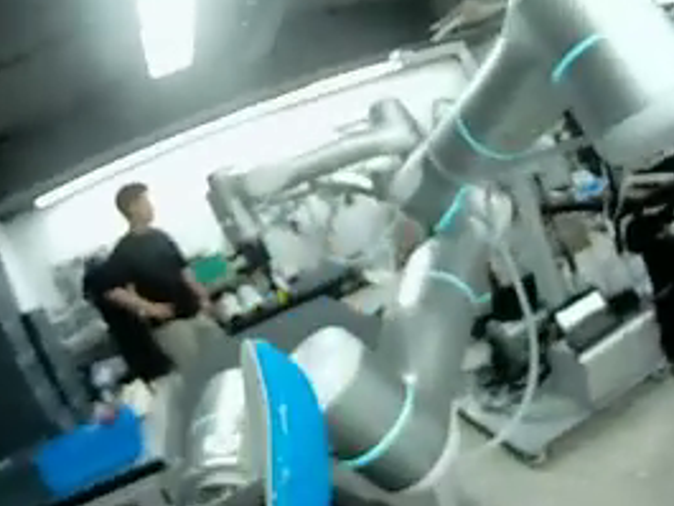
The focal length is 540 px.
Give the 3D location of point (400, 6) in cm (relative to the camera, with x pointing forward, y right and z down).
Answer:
(523.3, 70.2, -260.1)

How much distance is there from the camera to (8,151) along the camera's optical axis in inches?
185.16

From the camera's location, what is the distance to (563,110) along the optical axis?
0.447m

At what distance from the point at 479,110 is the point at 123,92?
195.61 inches

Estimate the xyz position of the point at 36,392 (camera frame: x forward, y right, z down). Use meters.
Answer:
(1.601, -1.030, 0.470)

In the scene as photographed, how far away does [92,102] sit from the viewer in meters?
4.622

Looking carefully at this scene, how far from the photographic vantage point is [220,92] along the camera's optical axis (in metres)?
5.052

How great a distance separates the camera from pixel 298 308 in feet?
8.330

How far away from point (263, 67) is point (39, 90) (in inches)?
84.92

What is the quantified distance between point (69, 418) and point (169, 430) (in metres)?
0.522

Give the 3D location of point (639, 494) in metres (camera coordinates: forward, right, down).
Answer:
(1.331, 0.941, 0.705)

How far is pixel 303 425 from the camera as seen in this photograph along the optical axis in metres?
0.107

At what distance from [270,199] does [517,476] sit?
127.6 centimetres

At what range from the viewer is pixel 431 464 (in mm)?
437

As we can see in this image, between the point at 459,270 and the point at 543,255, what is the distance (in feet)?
5.671

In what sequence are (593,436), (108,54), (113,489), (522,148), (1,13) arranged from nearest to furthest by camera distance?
(522,148)
(113,489)
(593,436)
(1,13)
(108,54)

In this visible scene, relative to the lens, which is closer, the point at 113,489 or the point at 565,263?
the point at 113,489

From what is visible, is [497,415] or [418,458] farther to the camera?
[497,415]

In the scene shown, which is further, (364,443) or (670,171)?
(670,171)

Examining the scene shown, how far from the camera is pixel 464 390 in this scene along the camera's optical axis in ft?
8.154

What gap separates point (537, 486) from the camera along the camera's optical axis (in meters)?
1.613

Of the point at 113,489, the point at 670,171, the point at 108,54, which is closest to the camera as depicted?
the point at 113,489

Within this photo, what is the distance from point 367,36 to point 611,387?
14.381 ft
